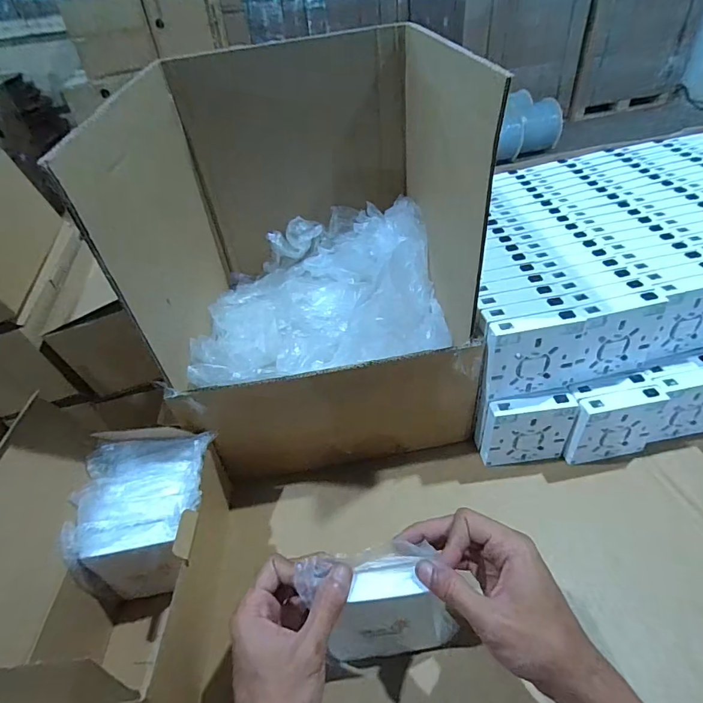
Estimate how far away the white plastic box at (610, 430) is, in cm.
45.9
